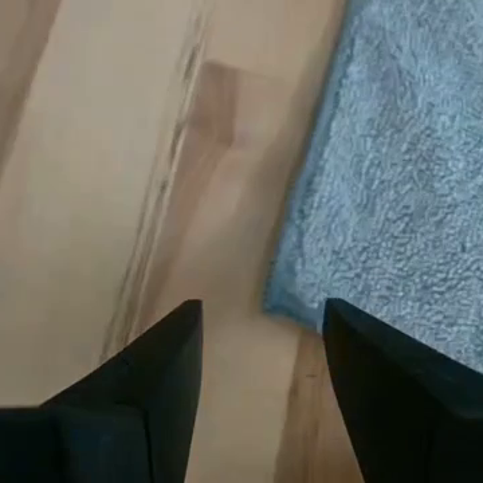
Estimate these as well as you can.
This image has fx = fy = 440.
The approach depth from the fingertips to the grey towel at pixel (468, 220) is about 3.4 cm.
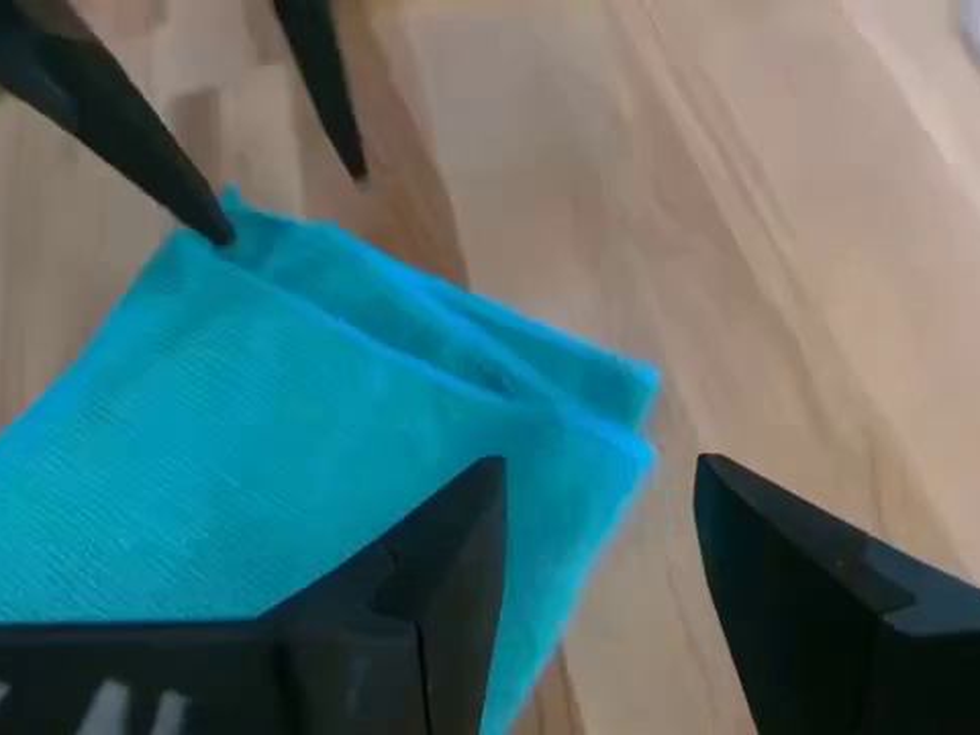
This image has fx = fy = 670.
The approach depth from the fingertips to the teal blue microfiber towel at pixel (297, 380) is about 7.1 cm.
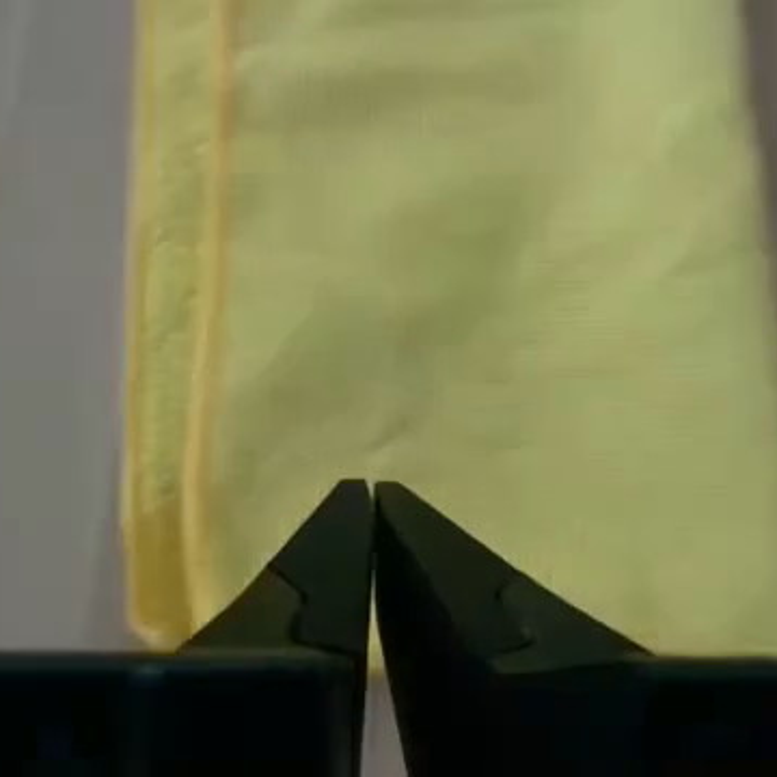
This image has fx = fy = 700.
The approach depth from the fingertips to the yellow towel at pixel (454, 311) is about 7.3 cm.
